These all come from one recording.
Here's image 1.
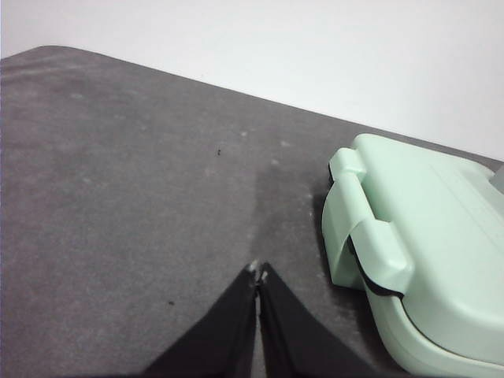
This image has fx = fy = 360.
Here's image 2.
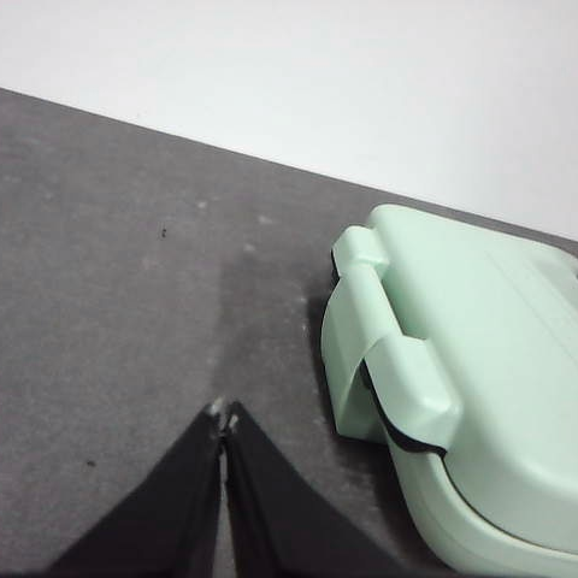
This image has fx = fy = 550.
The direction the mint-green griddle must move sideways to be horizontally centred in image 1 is left.
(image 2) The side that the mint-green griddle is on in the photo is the right.
